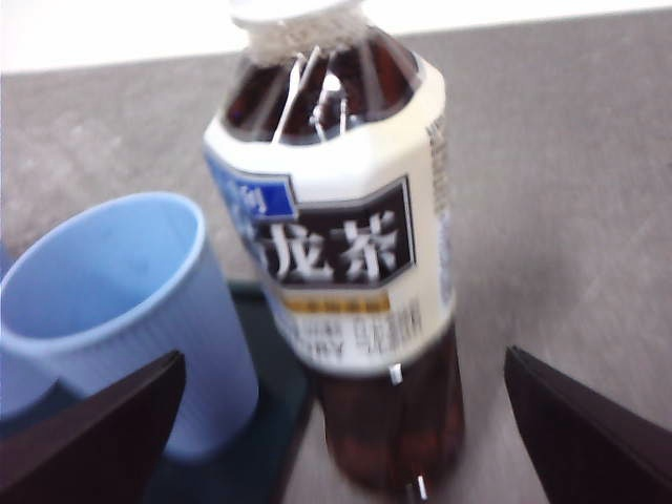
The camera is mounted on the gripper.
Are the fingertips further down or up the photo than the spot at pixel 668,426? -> Up.
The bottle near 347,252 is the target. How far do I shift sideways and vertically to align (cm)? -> Left 0 cm and up 3 cm.
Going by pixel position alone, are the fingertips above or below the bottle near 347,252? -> Below.
